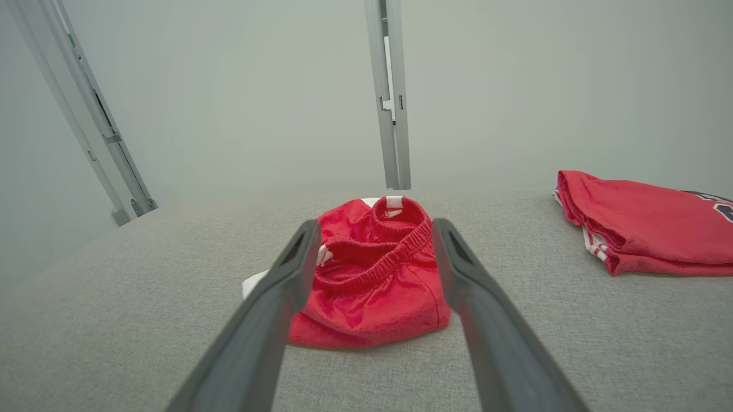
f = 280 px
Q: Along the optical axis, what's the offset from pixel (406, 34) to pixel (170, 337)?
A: Around -15.3 inches, I think.
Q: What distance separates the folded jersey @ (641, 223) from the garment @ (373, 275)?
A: 11.6 inches or so.
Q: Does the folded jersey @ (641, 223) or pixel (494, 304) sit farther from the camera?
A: The folded jersey @ (641, 223) sits farther back.
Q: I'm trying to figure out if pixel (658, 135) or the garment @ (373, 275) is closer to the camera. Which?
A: Going with the garment @ (373, 275).
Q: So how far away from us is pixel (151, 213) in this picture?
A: Roughly 24.0 inches.
